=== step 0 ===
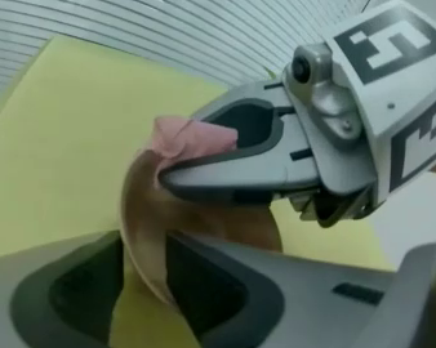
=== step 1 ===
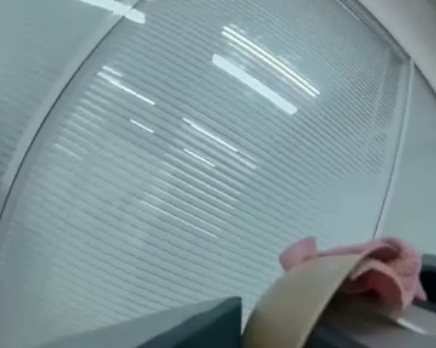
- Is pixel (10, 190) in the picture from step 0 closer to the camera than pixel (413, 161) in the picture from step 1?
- yes
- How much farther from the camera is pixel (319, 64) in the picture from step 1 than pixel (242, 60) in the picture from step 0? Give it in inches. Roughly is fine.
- 8 in
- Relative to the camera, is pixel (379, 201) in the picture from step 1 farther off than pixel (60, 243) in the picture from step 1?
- yes
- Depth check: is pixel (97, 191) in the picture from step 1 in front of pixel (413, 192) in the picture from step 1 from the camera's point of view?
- yes
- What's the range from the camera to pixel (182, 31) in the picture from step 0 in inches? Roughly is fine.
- 13 in
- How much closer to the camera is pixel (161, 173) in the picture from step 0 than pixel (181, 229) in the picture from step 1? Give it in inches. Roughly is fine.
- 16 in
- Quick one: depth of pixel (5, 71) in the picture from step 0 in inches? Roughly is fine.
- 8 in
